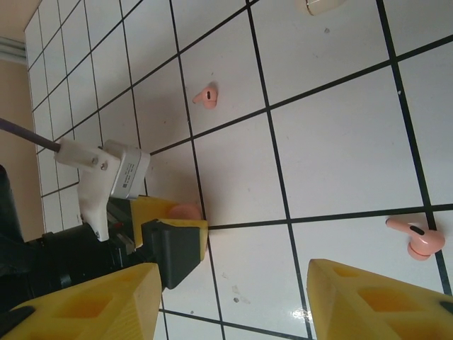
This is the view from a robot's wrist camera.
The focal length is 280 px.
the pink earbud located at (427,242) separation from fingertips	14cm
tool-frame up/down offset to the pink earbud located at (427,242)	down: 4cm
